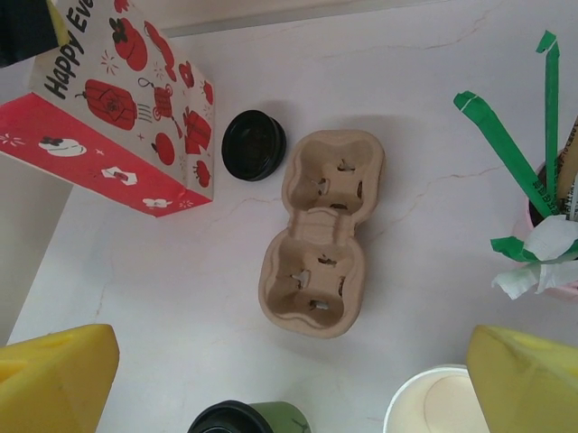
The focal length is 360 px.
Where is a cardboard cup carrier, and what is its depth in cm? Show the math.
Pixel: (321, 232)
Endpoints: (303, 334), (335, 131)
Size in pixels = √((335 - 303)² + (334 - 131)²) = 206 px
True size ≈ 21.1 cm
Depth = focal length · true size / size in pixels = 360 · 21.1 / 206 = 36.9 cm
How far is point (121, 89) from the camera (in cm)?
36.3
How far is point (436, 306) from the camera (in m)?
0.34
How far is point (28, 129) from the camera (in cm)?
32.0
